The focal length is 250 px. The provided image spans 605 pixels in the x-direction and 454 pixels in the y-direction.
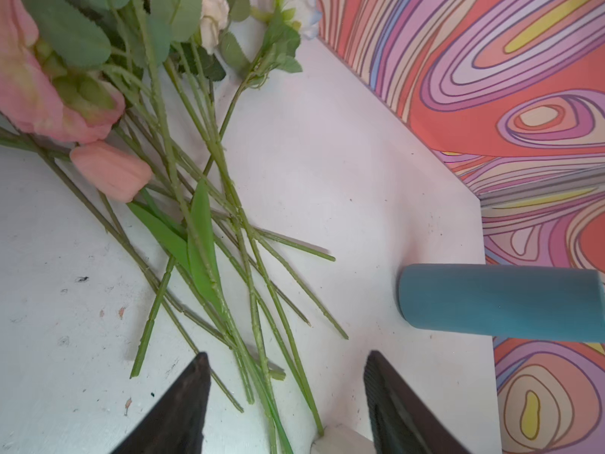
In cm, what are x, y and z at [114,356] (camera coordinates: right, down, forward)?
(-13.9, 8.9, 18.0)

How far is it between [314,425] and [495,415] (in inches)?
22.12

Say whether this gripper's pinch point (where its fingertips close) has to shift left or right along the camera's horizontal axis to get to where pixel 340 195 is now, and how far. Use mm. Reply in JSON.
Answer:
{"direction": "right", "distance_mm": 60}

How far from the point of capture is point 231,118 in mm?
274

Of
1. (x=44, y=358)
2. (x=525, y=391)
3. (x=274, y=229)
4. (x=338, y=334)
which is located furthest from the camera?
(x=525, y=391)

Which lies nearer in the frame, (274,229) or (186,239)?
(186,239)

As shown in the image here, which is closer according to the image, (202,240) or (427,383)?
(202,240)

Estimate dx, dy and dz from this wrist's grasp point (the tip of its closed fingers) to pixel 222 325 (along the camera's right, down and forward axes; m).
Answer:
(-0.067, 0.034, 0.130)

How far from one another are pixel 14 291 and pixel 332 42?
50.6 cm

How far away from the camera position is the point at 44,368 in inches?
6.10

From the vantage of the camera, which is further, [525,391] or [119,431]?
[525,391]

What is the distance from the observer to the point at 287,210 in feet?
1.006

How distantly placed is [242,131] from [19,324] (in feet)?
0.769

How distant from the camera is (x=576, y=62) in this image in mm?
444

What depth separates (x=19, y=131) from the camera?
159 millimetres

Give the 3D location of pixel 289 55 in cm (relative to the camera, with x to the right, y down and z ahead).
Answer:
(-1.7, -19.8, 30.8)

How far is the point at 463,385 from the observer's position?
0.526m

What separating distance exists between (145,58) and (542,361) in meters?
0.902

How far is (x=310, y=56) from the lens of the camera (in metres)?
0.379

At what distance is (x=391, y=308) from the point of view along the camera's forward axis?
41.3cm

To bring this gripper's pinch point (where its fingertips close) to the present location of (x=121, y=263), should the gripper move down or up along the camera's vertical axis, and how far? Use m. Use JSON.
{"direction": "up", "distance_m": 0.022}

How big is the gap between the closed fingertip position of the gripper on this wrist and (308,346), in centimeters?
21.7

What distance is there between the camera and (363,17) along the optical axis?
406mm

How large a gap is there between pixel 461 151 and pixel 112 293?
29.40 inches

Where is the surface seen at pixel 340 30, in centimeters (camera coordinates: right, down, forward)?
(6.2, -30.8, 42.4)

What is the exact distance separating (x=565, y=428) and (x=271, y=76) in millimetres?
865

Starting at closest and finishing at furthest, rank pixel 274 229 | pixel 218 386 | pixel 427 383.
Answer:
pixel 218 386
pixel 274 229
pixel 427 383
